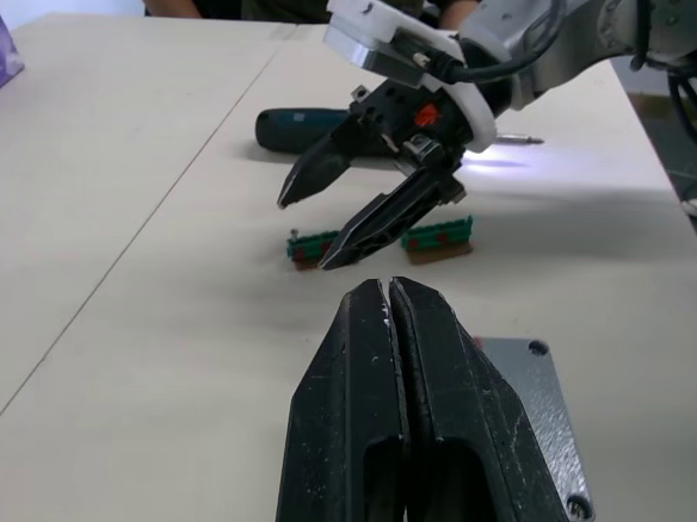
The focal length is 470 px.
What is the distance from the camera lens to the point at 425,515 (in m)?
0.062

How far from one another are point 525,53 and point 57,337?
12.17 inches

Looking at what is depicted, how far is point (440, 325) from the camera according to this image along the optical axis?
7.4 cm

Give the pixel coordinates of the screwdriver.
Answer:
(318, 128)

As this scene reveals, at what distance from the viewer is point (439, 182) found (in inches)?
9.68

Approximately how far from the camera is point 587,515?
119 mm

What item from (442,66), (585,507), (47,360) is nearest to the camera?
(585,507)

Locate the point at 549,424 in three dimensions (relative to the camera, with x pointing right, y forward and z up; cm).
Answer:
(7.0, 16.2, -5.7)

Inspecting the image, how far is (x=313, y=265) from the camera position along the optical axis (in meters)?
0.310

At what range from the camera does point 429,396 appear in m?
0.062

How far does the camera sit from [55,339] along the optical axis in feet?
0.914

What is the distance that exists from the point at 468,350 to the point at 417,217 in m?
0.193

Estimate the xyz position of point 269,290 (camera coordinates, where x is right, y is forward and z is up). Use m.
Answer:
(-0.051, 0.298, -0.019)

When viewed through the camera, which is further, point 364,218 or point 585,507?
point 364,218

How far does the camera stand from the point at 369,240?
252mm

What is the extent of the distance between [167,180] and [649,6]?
348mm

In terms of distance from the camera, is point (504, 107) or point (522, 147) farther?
point (522, 147)
